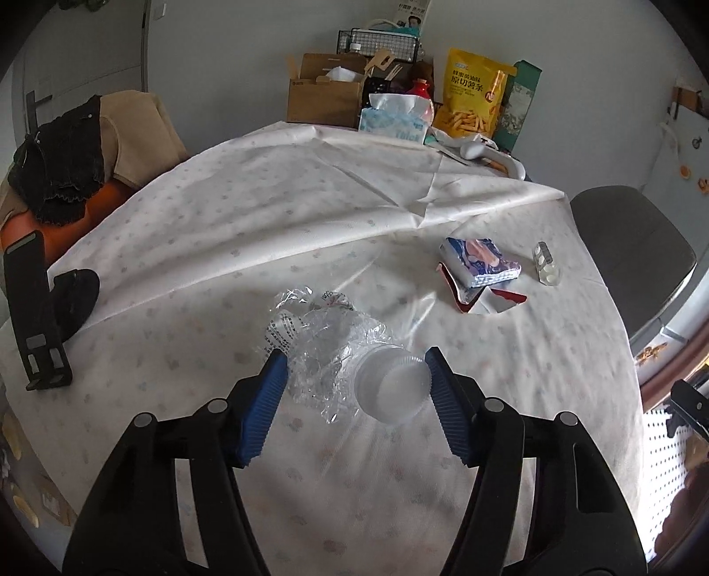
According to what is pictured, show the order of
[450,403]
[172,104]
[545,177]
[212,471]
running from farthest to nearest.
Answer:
[172,104] → [545,177] → [450,403] → [212,471]

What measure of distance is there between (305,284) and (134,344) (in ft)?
0.463

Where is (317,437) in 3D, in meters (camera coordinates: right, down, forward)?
(-0.020, 0.084, 0.130)

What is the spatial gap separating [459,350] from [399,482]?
0.102 meters

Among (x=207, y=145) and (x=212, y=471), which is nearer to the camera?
(x=212, y=471)

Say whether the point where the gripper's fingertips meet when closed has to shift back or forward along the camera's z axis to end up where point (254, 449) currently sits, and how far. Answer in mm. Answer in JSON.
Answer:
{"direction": "back", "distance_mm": 60}

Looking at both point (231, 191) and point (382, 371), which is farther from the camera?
point (231, 191)

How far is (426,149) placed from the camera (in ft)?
1.597

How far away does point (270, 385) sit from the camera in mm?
96

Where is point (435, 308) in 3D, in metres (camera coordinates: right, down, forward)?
(0.064, 0.019, 0.207)

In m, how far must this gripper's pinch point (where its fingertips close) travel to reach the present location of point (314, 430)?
0.051

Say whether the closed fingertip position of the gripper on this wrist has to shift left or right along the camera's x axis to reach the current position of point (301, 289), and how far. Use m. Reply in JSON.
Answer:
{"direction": "left", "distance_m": 0.039}

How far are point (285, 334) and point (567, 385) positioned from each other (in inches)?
8.88

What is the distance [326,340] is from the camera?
13.6 cm

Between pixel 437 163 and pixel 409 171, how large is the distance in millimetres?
120

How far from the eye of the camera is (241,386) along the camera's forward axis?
8.6cm

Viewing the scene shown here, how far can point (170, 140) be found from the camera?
406mm

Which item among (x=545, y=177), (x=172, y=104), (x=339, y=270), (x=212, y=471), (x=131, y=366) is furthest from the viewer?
(x=172, y=104)

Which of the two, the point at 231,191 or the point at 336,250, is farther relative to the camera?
the point at 231,191

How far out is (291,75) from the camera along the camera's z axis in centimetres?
47.5

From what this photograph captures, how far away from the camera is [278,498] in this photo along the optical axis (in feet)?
0.336

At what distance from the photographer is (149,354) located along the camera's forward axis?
142 mm

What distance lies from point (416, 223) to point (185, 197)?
273mm

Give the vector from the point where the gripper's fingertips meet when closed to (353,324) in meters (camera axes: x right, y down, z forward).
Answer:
(0.000, -0.014, 0.012)

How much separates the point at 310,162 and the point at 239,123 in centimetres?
98.5

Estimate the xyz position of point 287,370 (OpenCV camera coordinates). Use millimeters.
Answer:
(-31, 40, 120)

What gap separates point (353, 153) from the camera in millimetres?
411
